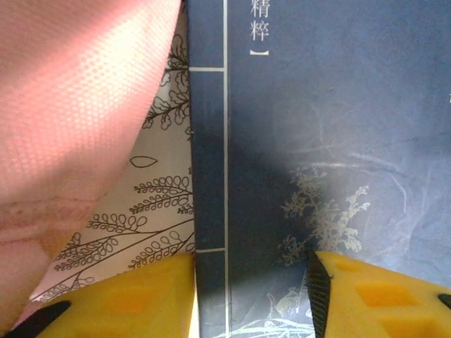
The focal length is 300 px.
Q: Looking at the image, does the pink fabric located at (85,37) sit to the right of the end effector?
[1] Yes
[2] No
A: [2]
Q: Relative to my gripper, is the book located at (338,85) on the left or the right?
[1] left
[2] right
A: [2]
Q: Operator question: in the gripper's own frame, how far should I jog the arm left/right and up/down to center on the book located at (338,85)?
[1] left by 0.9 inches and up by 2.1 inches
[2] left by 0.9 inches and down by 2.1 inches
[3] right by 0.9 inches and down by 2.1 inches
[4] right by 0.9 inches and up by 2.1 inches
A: [4]
